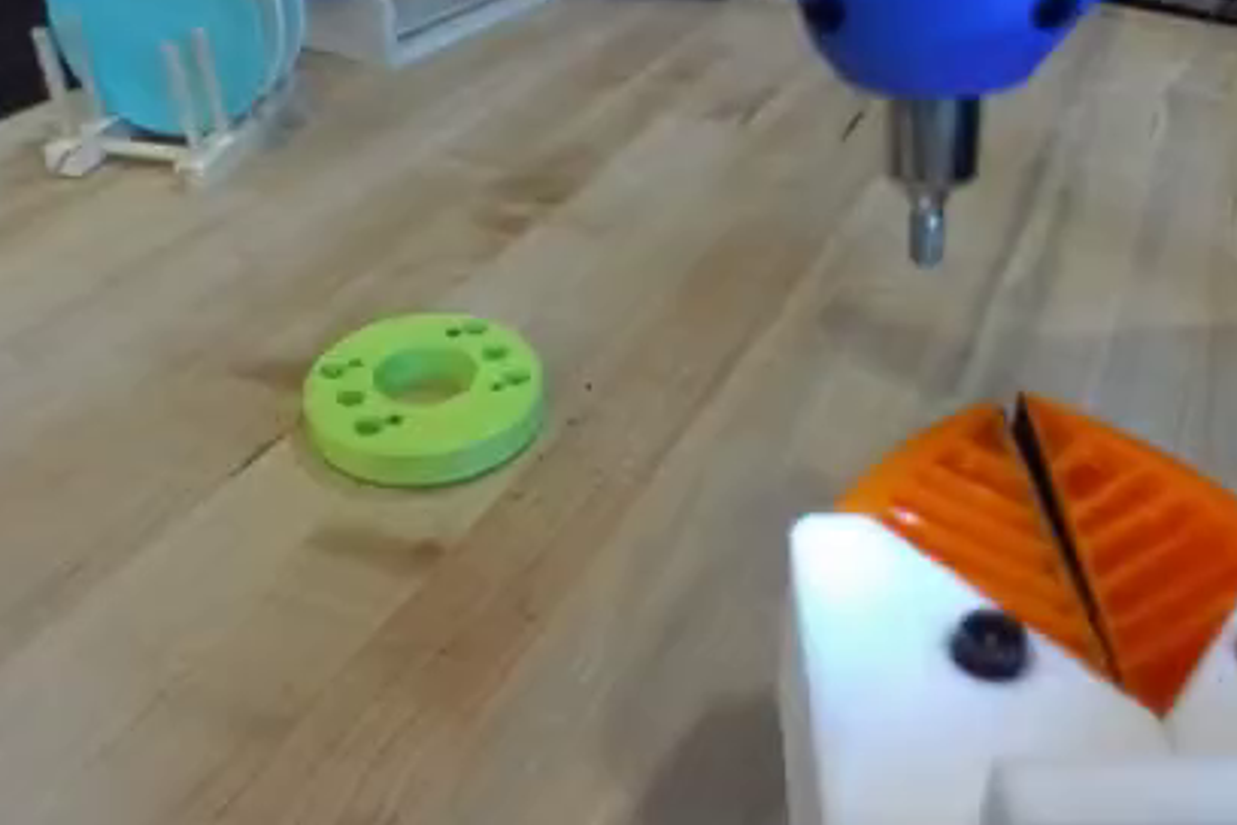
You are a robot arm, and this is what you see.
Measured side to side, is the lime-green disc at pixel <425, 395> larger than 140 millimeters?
No
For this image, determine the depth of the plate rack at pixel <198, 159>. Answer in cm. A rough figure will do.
About 57 centimeters
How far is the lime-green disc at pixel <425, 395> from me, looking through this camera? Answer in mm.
About 437 millimeters
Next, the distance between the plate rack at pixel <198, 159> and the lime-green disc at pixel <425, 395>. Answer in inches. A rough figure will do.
About 9 inches
